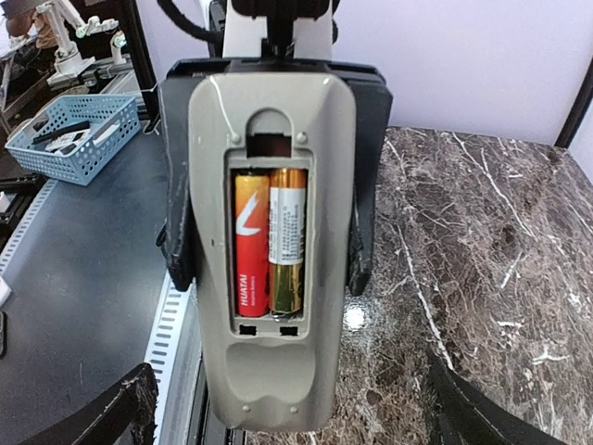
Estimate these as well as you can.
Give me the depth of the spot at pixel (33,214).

47.8 centimetres

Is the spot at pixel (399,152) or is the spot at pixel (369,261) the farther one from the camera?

the spot at pixel (399,152)

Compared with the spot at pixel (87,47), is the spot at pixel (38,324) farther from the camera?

no

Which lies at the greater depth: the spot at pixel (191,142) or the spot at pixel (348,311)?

the spot at pixel (348,311)

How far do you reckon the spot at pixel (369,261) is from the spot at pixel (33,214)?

64.5 centimetres

